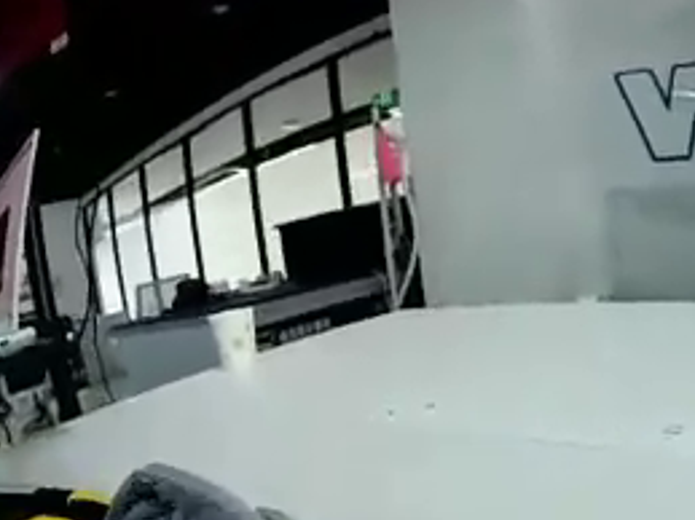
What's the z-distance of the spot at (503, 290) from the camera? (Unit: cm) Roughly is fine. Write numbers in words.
two hundred sixty-five centimetres
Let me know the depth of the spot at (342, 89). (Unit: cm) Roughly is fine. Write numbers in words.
four hundred twelve centimetres
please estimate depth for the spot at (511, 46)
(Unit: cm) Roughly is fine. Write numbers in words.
two hundred fifty-one centimetres
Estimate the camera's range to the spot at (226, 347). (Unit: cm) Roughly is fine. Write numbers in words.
eighty-three centimetres
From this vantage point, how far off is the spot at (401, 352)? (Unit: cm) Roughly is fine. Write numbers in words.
seventy-five centimetres
